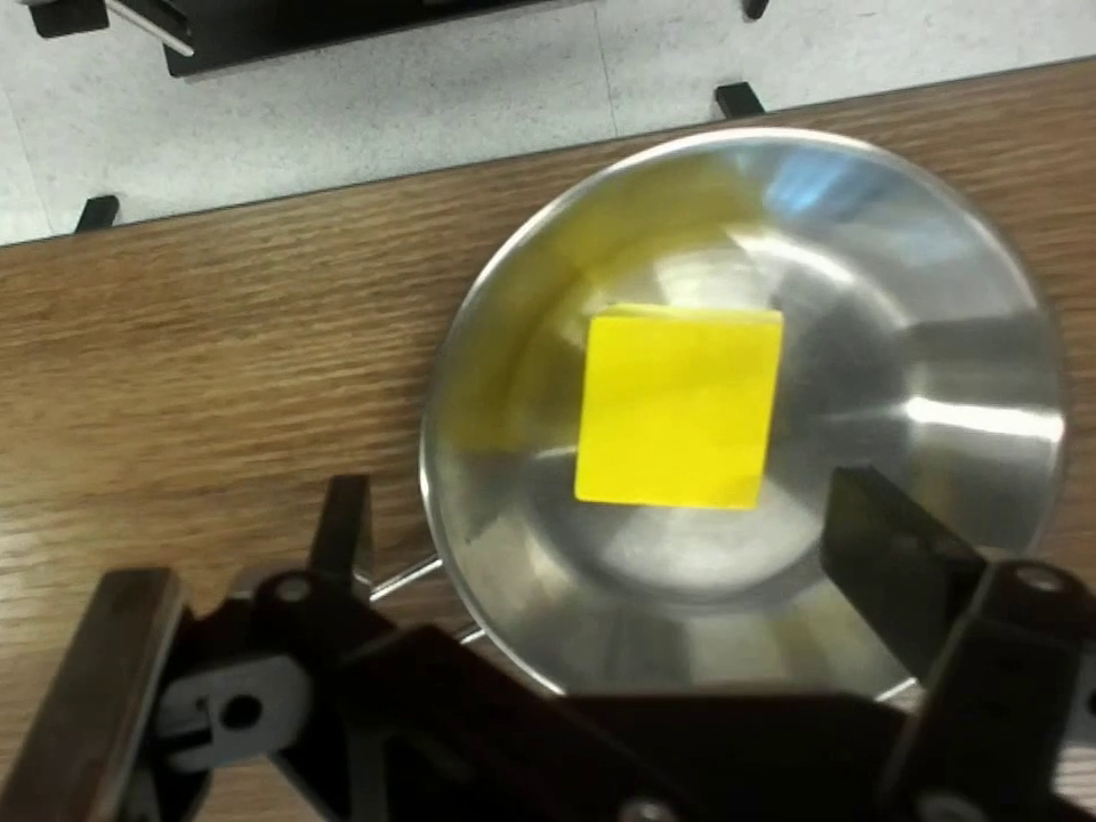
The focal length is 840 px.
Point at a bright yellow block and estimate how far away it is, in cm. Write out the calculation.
Position in the image: (677, 361)
Edges: (671, 504), (685, 309)
Span in pixels = sqrt((685 - 671)^2 + (504 - 309)^2) = 196 px
Real span ≈ 4.2 cm
Distance from the camera = focal length * real span / span in pixels = 840 * 4.2 / 196 = 18.0 cm
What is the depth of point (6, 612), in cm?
22.6
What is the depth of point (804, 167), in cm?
17.4
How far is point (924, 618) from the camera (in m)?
0.130
